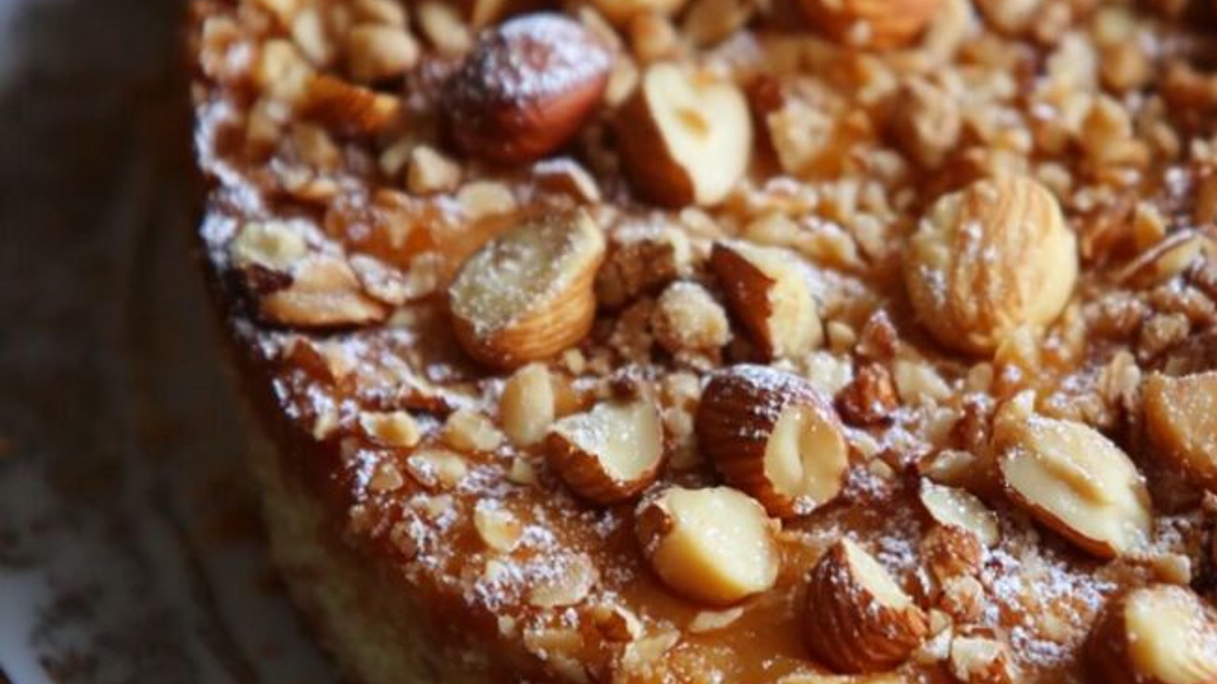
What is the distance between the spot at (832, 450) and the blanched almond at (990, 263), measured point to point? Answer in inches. 0.9 in
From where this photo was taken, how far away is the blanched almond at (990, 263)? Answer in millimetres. 302 mm
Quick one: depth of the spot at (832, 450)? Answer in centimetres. 29.3 cm
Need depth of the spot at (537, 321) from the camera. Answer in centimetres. 30.0 cm
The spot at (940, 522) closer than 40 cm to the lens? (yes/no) Yes
